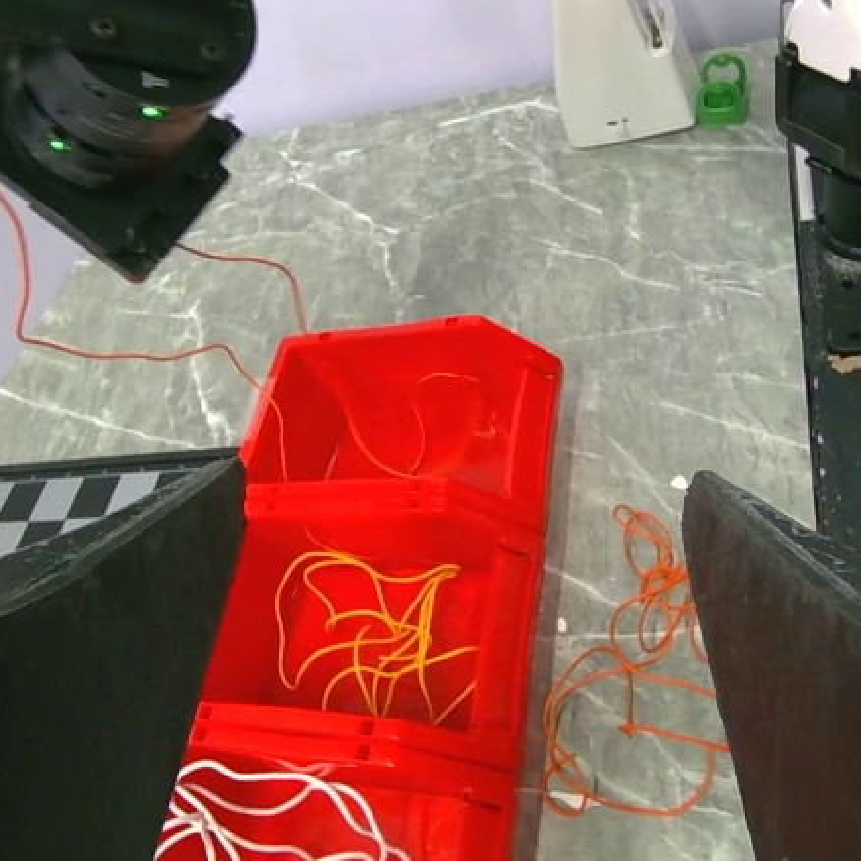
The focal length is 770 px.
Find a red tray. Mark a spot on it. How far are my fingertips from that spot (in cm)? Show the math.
Where the fingertips would meet: pixel (462, 486), depth ≈ 14.9 cm
Red tray: pixel (449, 398), depth ≈ 52.4 cm
Ahead = object depth - fingertip depth = 52.4 - 14.9 = 37.5 cm
Right of the fingertips ≈ -2.4 cm
Down from the fingertips ≈ -1.5 cm
Distance = √(ahead² + right² + down²) = √(37.5² + (-2.4)² + (-1.5)²) = 37.6 cm
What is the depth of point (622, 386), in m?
0.499
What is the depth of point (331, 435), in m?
0.535
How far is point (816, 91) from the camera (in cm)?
40.4
